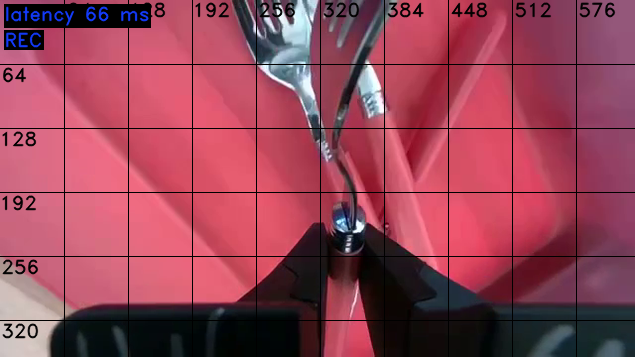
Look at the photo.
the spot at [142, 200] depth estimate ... 0.146 m
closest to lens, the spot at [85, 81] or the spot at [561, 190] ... the spot at [85, 81]
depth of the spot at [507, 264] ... 0.190 m
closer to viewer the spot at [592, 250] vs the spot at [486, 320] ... the spot at [486, 320]
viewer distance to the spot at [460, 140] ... 0.161 m
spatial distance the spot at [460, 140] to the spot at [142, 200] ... 0.156 m
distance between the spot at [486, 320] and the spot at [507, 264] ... 0.180 m
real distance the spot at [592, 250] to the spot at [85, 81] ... 0.253 m
